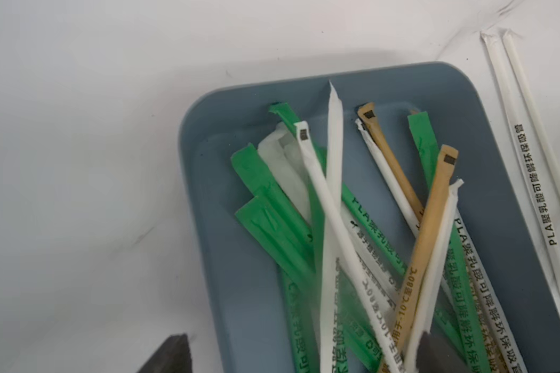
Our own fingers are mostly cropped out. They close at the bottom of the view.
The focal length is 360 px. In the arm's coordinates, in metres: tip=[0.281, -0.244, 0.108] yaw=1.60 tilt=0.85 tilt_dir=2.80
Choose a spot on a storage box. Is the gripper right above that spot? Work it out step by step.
Storage box: pixel (241, 330)
Spot straight below the gripper: (235, 321)
Offset right in the picture ≈ 0.003 m
Offset up in the picture ≈ -0.004 m
Picture right, in the arm's axes = (cos(yaw), sin(yaw)) = (cos(1.60), sin(1.60)) = (-0.029, 1.000)
Picture up, in the arm's axes = (-sin(yaw), cos(yaw)) = (-1.000, -0.029)
Move = offset right × picture right + offset up × picture up = 0.003 × (-0.029, 1.000) + (-0.004) × (-1.000, -0.029) = (0.004, 0.003) m
Target = tip + move = (0.281, -0.244) + (0.004, 0.003) = (0.285, -0.241) m
Length of the move = √(0.004² + 0.003²) = 0.005 m
Lined up (within 0.02 m)? 0.005 < 0.02, so yes
